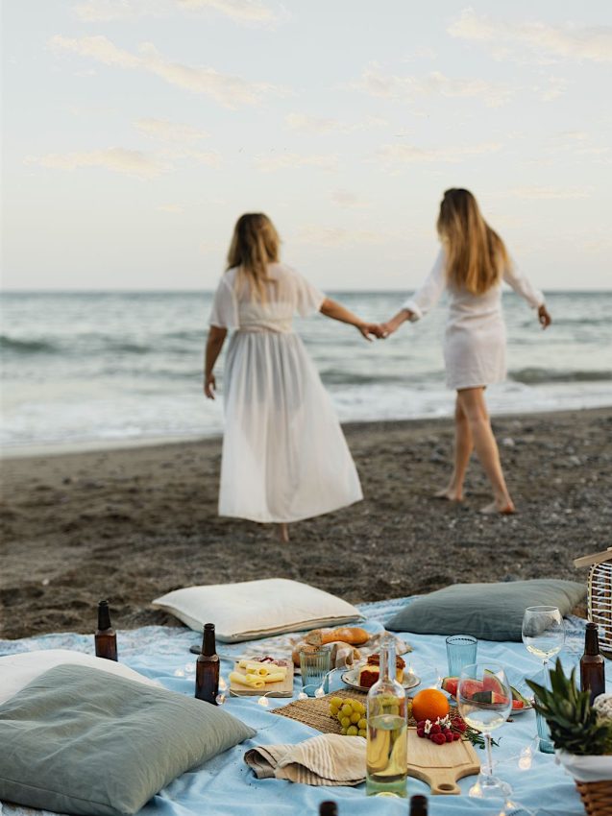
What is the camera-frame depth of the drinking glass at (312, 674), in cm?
379.3
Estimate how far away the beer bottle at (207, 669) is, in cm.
359.2
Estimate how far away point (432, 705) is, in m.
3.213
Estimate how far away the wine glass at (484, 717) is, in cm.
270.1
